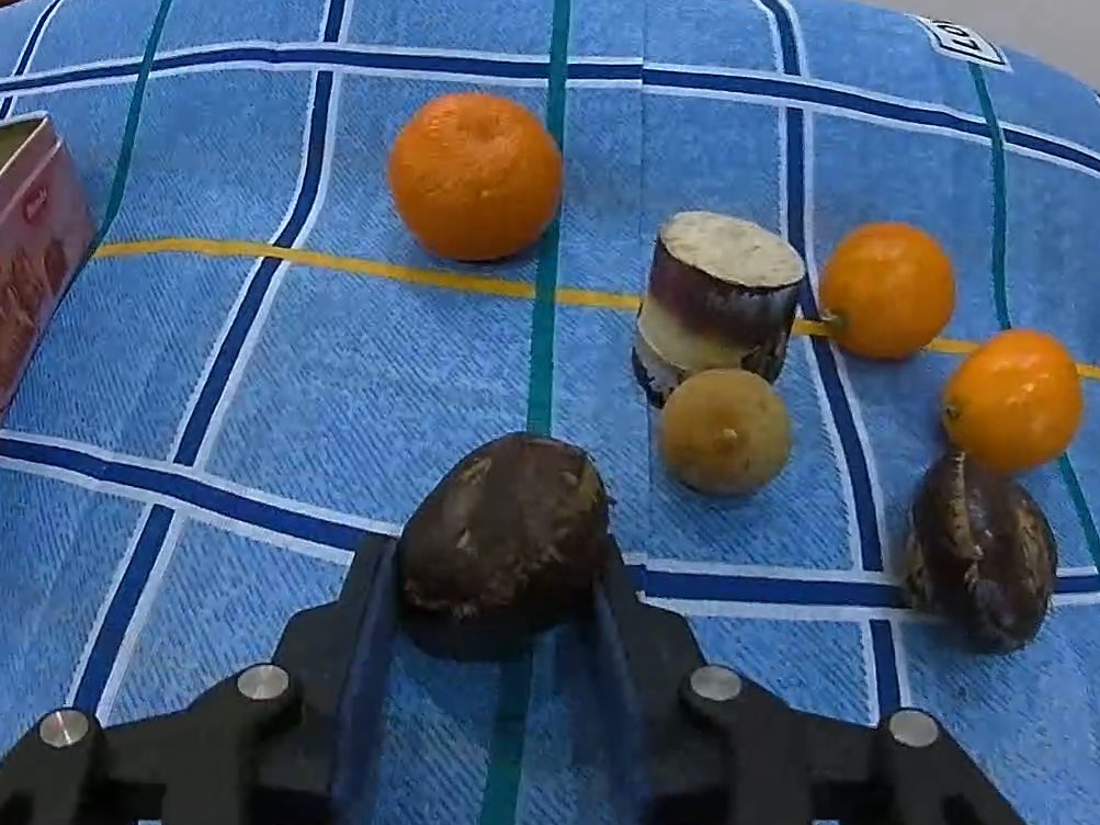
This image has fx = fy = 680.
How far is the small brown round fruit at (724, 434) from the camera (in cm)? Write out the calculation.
True span ≈ 2.5 cm
Endpoints: (724, 369), (724, 495)
Span in the image = 495 − 369 = 126 px
Distance = focal length × true span / span in the image = 680 × 2.5 / 126 = 13.5 cm
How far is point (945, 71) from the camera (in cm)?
17.4
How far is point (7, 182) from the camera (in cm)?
15.6
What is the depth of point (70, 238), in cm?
19.4
